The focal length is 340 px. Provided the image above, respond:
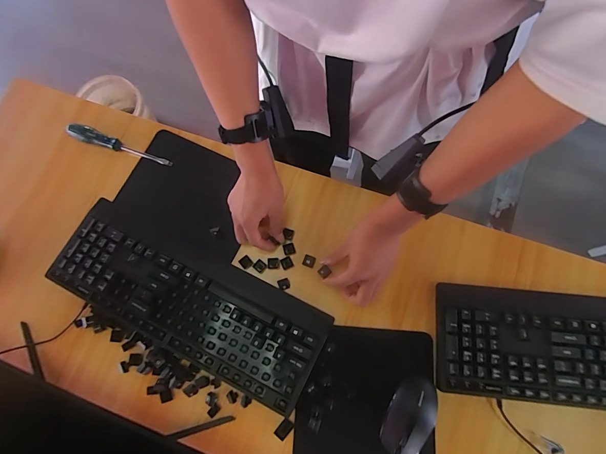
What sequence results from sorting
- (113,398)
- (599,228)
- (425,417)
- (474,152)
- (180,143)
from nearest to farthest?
(474,152)
(425,417)
(113,398)
(180,143)
(599,228)

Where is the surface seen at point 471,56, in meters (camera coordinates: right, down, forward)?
(0.173, -0.176, 0.349)

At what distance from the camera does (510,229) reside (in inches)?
48.09

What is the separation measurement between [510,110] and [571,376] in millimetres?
387

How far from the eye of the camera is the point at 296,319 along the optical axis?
0.506m

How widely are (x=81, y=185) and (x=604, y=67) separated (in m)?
0.698

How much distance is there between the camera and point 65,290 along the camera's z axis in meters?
0.555

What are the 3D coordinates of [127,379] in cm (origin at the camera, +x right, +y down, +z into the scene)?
(-26.6, 23.1, 51.4)

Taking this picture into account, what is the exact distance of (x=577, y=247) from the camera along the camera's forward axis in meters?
1.247

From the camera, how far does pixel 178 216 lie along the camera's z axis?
559 millimetres

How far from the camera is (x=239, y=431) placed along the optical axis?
49.1cm

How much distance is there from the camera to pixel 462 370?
46.9 cm

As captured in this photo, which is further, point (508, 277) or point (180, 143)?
point (180, 143)

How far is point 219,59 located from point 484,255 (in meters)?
0.475

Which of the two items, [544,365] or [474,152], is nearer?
[474,152]

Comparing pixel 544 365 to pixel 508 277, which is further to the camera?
pixel 508 277

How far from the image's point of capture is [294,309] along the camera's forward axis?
20.24 inches

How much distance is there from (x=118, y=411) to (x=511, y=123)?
0.626 metres

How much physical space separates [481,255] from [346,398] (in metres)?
0.304

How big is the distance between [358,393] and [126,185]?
1.658 feet

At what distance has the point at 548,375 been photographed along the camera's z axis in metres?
0.464

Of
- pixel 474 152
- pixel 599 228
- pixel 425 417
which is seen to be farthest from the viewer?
pixel 599 228

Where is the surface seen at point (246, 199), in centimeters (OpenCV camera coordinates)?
(-8.1, -3.9, 48.4)
